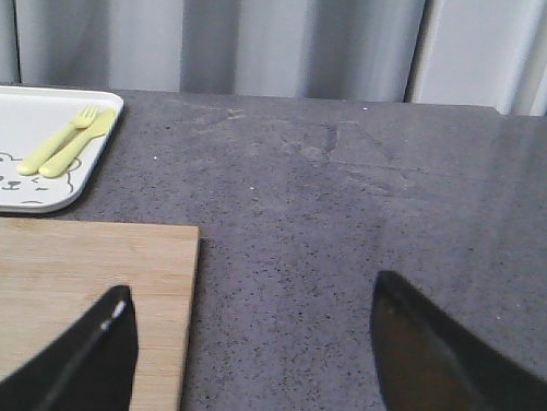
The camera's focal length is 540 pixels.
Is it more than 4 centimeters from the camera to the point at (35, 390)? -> yes
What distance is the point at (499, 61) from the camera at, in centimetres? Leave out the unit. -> 73.2
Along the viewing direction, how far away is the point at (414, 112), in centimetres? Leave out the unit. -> 74.5
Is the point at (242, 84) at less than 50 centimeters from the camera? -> no
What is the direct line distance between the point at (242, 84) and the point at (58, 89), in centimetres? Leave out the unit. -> 25.1
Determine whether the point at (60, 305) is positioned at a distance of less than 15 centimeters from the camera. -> no
